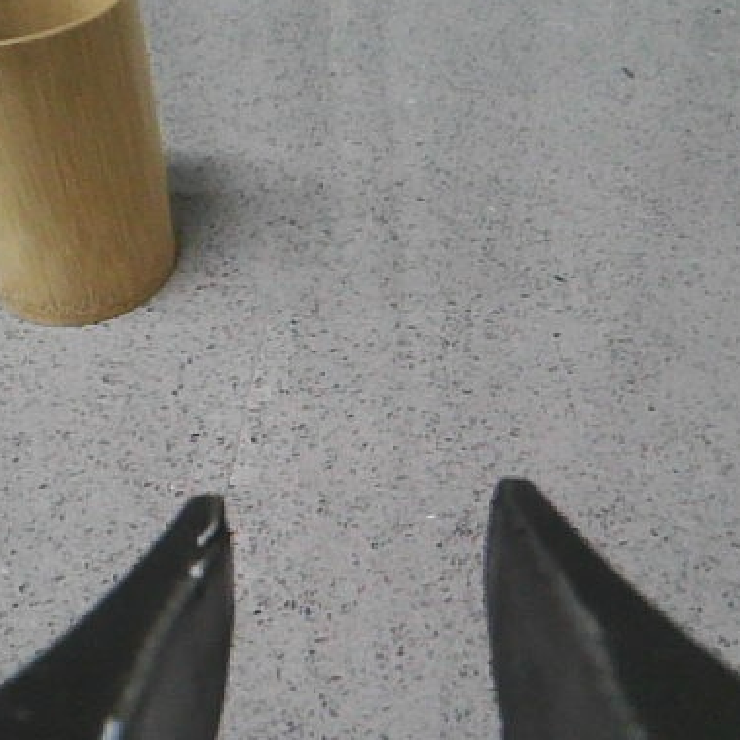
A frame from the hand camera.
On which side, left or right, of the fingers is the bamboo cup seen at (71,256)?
left
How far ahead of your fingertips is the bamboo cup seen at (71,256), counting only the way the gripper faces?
241 millimeters
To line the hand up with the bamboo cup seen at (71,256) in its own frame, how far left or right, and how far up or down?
left 111 millimeters and down 40 millimeters
